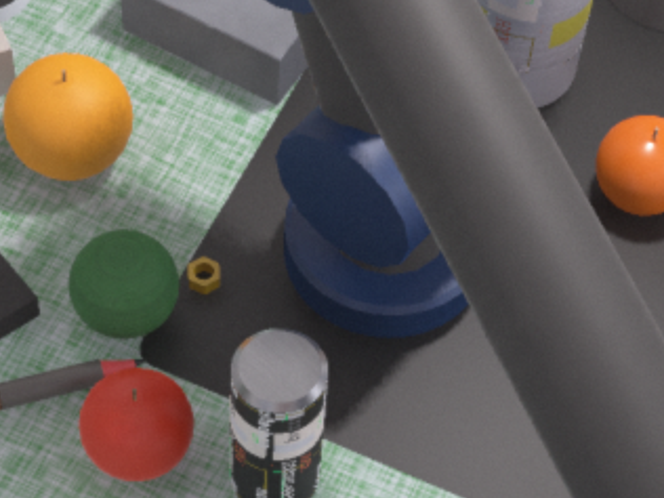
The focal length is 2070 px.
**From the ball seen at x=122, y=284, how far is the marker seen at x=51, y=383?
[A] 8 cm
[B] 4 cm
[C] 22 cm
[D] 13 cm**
A

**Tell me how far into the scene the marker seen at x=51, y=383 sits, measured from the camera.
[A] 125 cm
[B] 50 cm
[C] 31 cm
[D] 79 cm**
A

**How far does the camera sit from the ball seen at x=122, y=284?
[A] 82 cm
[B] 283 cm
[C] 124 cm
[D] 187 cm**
C

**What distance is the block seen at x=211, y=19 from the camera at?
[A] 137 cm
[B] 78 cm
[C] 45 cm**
A

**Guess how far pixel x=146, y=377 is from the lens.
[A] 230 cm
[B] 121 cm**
B

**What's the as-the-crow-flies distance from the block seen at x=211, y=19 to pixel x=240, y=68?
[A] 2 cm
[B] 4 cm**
B

